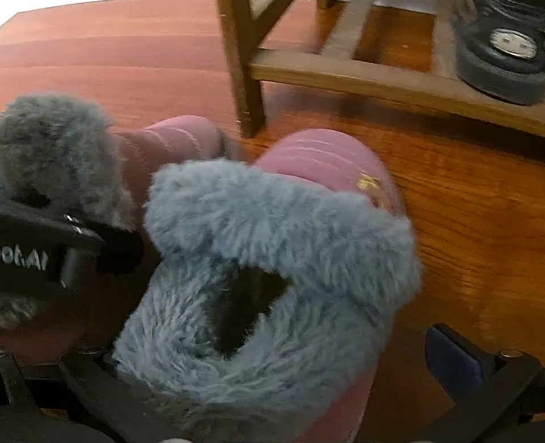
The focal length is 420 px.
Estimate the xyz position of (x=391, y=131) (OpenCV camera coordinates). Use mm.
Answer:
(82, -63, 281)

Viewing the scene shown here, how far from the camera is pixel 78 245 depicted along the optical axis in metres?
0.10

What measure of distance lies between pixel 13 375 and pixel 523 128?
258 mm

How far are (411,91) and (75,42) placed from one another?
0.40 meters

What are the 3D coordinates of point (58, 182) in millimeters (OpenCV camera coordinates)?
(-79, -14, 142)

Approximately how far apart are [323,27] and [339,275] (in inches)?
13.43

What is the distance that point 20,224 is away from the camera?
0.09 m

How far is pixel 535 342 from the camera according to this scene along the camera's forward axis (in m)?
0.18

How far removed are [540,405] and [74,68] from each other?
0.46 m

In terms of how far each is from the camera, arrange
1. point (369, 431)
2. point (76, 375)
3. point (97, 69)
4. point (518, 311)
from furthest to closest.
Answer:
point (97, 69)
point (518, 311)
point (369, 431)
point (76, 375)

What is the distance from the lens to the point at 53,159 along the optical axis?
5.49 inches

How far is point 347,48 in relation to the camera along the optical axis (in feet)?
0.85

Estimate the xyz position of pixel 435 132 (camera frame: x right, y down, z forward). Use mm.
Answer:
(114, -63, 277)

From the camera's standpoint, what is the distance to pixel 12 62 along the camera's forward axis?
429 mm

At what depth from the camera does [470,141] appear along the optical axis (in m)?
0.27

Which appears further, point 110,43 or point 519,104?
point 110,43

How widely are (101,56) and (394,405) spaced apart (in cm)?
41.0

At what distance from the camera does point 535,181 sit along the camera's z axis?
0.802 feet

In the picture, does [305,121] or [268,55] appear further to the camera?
[305,121]

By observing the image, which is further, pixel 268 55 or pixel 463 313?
pixel 268 55

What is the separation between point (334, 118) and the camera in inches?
11.57

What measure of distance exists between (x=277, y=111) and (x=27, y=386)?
0.27 meters

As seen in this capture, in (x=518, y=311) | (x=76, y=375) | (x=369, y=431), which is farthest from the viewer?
(x=518, y=311)
